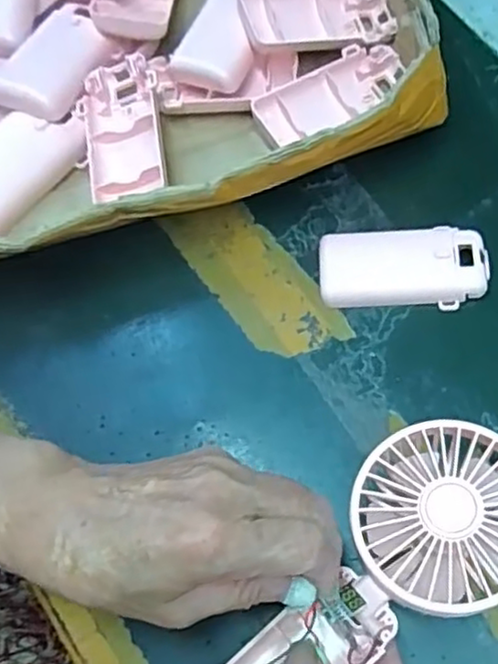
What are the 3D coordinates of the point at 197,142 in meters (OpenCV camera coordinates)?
(-0.026, -0.110, 0.439)

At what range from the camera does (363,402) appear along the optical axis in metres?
0.353

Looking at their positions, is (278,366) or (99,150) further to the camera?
(99,150)

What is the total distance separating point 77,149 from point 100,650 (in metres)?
0.283

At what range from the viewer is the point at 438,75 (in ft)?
1.219

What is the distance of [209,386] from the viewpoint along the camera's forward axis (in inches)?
14.66

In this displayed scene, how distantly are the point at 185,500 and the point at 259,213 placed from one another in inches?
8.42

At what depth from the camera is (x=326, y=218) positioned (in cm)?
40.8

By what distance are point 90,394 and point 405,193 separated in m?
0.215

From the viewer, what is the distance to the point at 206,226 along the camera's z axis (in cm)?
41.7

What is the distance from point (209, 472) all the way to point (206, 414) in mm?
106

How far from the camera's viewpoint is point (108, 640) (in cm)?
31.8

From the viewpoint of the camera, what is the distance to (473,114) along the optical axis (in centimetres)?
42.9

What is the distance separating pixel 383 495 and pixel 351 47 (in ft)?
0.896

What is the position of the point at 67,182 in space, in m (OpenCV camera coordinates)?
(-0.102, -0.084, 0.439)

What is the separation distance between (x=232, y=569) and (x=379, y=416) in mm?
139

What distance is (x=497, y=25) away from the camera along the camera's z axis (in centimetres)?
45.6

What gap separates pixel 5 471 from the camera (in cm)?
28.0

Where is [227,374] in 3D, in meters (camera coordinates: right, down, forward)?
(-0.009, 0.026, 0.374)
